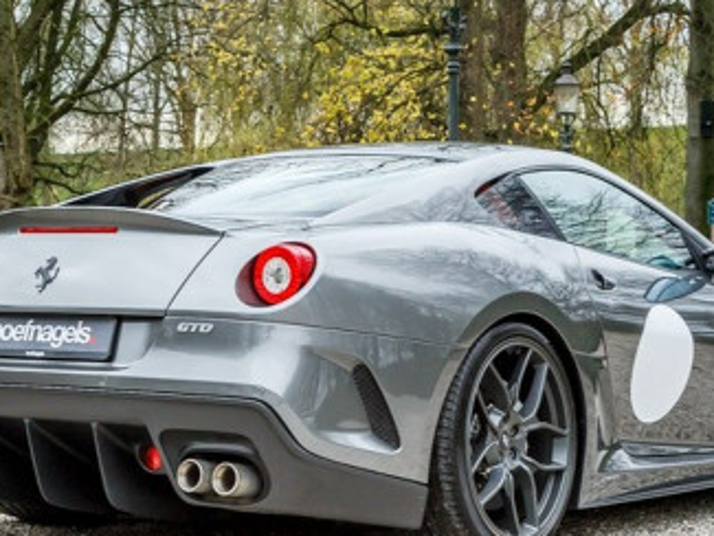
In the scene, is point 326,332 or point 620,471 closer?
point 326,332

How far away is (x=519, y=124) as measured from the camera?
1848 cm

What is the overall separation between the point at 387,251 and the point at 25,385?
109 cm

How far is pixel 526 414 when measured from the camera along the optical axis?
5136 mm

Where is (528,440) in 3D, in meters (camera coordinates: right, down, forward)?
(0.55, 0.55, 5.27)

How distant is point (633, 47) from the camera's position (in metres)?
17.4

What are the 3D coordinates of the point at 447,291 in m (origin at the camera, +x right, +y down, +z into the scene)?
(0.26, 0.07, 4.84)

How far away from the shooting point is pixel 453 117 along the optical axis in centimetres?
1398

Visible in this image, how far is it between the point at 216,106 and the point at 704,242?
1980cm

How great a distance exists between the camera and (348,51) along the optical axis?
2073 centimetres

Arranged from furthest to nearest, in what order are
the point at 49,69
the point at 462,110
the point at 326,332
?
the point at 49,69, the point at 462,110, the point at 326,332

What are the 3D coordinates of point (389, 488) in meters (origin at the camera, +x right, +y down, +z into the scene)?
(0.09, 0.62, 4.64)

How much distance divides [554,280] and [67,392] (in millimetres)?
1582

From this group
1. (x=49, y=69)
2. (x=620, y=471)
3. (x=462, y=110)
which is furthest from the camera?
(x=49, y=69)

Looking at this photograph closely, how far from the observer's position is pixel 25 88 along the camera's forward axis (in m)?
23.7

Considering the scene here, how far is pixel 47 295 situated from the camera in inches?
190

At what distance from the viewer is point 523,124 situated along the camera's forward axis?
61.3 ft

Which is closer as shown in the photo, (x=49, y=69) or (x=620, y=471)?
(x=620, y=471)

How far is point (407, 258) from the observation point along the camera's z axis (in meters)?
4.81

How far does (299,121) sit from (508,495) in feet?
56.2

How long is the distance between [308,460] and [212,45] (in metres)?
17.5

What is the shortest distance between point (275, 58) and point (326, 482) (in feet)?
51.4
